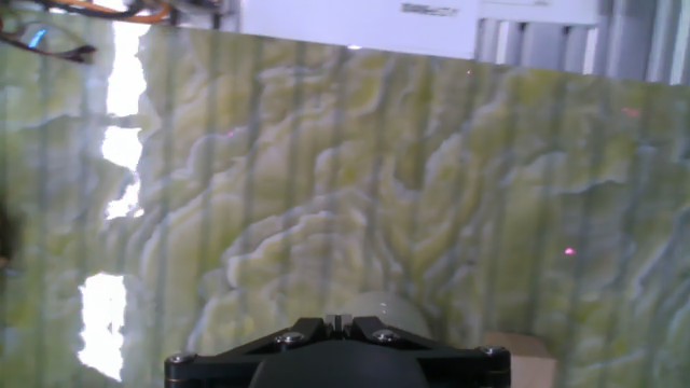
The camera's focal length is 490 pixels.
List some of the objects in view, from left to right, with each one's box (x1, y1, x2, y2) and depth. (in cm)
- black eyeglasses: [0, 9, 97, 64], 45.8 cm
- orange cable: [52, 0, 171, 24], 45.0 cm
- translucent white round object: [337, 292, 431, 338], 44.3 cm
- brown cardboard box: [483, 332, 557, 388], 42.6 cm

